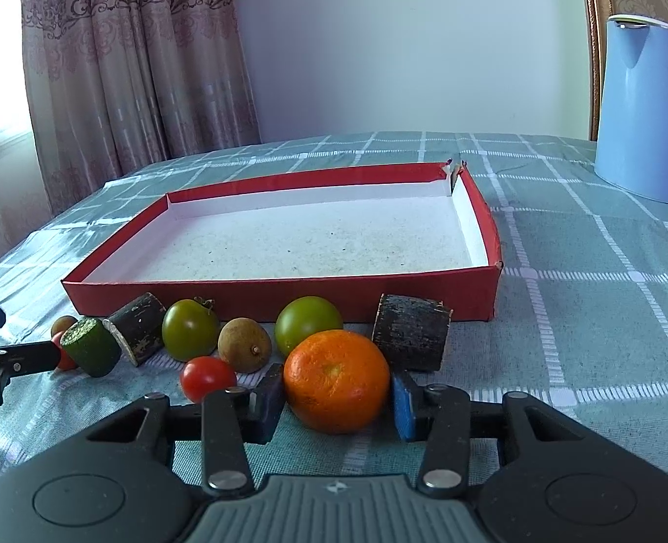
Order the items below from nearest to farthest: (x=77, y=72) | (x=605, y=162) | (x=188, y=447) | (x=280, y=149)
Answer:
(x=188, y=447) < (x=605, y=162) < (x=280, y=149) < (x=77, y=72)

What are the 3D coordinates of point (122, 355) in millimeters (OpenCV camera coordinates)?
(-139, 54, 207)

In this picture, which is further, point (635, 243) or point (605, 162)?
point (605, 162)

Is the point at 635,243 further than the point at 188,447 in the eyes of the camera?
Yes

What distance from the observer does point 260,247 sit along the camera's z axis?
11.87 inches

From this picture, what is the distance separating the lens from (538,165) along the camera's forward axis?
1.381 ft

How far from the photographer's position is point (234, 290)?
201 millimetres

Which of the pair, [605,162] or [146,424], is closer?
[146,424]

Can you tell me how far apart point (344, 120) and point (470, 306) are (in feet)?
3.868

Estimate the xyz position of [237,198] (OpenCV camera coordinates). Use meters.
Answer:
(-0.104, -0.080, 0.381)

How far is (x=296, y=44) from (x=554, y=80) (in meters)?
0.877

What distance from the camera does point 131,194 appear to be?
565 millimetres

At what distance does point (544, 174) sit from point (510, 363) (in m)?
0.330

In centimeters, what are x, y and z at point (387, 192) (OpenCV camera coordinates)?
(5.2, -7.7, 34.8)

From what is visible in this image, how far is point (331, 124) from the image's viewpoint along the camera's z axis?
4.125ft

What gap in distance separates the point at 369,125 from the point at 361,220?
3.250ft

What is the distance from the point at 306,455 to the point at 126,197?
1.913ft

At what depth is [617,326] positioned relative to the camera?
166mm

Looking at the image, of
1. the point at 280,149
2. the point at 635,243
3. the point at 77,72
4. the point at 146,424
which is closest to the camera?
the point at 146,424

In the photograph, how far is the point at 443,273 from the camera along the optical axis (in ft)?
0.580

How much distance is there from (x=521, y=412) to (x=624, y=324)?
0.157 metres

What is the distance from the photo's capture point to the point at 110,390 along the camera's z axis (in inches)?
7.00

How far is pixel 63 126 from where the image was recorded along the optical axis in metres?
0.780
